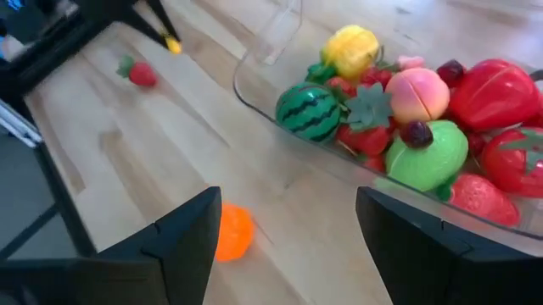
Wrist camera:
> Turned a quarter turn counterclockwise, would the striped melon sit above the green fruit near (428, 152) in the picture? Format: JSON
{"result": "no"}
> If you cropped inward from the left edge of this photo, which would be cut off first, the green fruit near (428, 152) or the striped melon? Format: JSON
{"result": "the striped melon"}
